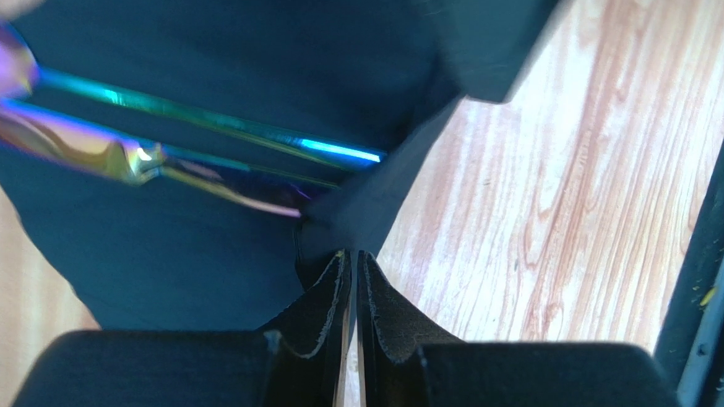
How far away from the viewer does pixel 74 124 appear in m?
0.166

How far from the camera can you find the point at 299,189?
0.175m

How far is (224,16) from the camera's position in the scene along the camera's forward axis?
0.164m

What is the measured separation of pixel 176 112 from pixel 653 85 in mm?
208

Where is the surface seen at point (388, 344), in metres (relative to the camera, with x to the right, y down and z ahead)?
(0.005, 0.024, 0.069)

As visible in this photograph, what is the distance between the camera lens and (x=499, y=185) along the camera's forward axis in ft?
0.597

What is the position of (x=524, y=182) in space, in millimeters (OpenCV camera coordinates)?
(73, -9, 182)

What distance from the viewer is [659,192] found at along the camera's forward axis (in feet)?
0.613

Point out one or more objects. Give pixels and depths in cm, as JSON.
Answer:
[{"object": "wooden table", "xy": [531, 200], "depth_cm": 18.4}, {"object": "black napkin", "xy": [168, 255], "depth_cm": 17.7}]

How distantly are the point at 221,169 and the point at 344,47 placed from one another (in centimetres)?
7.3

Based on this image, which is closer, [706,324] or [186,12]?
[186,12]

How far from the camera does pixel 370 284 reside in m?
0.109

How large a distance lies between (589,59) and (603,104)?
21 mm

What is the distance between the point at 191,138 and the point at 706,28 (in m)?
0.227

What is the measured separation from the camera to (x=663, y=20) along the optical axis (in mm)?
176

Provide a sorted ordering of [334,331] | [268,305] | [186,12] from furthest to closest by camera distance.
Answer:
[268,305] → [186,12] → [334,331]

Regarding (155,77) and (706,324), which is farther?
(706,324)

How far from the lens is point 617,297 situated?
193mm
